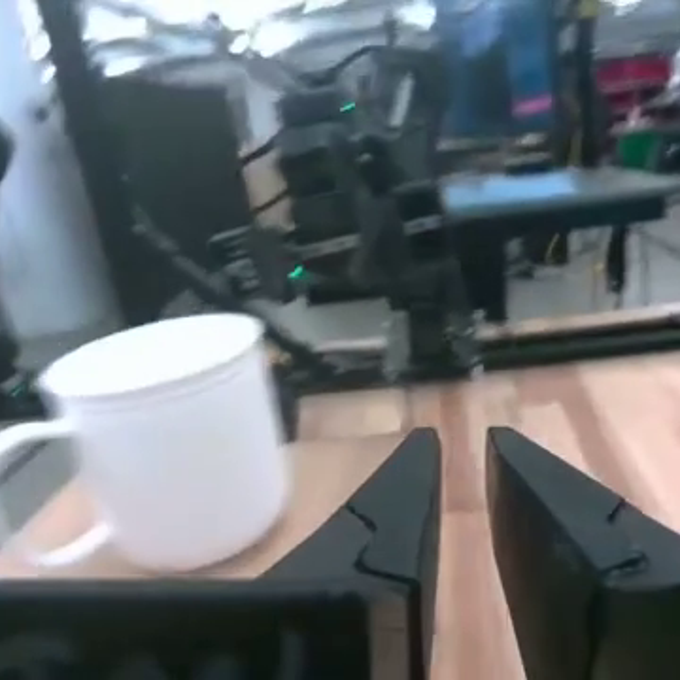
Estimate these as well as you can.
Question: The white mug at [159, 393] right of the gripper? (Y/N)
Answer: N

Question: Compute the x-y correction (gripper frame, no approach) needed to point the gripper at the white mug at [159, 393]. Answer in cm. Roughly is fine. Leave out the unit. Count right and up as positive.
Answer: -10, -4

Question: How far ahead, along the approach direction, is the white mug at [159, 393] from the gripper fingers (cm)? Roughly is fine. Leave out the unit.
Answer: 11

